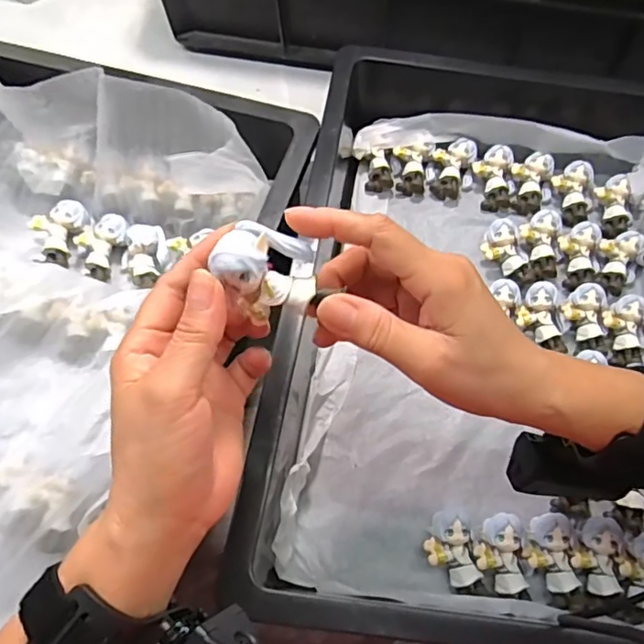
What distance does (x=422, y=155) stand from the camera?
510 millimetres

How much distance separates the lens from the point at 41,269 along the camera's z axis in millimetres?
451

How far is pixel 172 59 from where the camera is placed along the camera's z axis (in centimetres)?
62.1

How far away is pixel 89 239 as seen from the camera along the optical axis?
0.47m

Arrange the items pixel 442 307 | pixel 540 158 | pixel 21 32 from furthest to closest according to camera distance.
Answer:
pixel 21 32, pixel 540 158, pixel 442 307

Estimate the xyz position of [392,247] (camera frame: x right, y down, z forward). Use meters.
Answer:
(0.033, -0.033, 0.246)

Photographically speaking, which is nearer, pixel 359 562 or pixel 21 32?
pixel 359 562

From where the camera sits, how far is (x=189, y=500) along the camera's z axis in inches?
9.24

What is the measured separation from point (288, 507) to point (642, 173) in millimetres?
420

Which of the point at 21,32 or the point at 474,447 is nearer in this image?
the point at 474,447

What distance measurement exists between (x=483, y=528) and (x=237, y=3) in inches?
20.39

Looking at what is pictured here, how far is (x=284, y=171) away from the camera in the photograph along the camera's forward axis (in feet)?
1.36

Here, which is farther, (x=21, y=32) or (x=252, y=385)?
(x=21, y=32)

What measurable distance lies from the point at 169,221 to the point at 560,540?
0.39 metres

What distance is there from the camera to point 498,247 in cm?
46.5

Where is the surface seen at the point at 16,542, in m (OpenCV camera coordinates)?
(-0.186, 0.138, 0.352)

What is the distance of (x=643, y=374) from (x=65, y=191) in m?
0.46

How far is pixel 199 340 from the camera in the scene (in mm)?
238

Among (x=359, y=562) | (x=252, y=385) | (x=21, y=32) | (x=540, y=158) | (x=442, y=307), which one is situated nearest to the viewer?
(x=442, y=307)

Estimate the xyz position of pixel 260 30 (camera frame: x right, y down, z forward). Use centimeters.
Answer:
(-5.5, -28.1, 56.8)

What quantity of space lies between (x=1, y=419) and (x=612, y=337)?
1.525ft

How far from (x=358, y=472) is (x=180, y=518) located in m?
0.18

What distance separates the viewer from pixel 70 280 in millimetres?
442
